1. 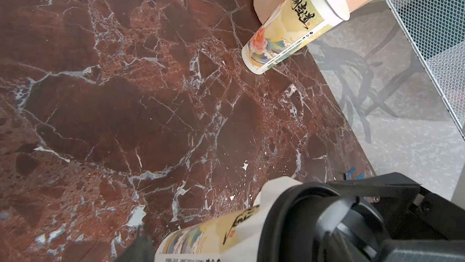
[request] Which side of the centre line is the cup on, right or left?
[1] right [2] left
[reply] [1]
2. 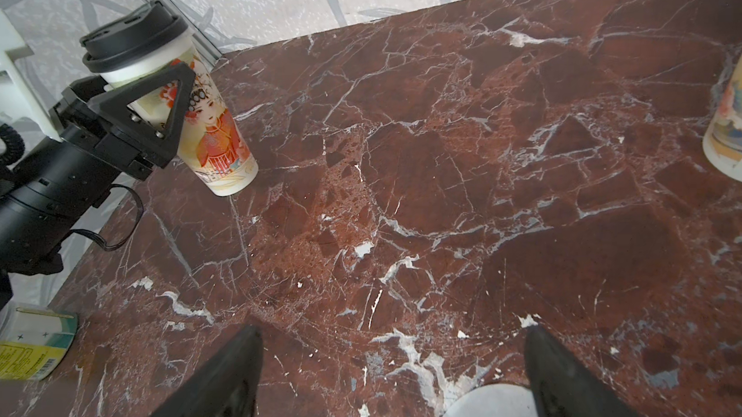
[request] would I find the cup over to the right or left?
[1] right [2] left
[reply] [2]
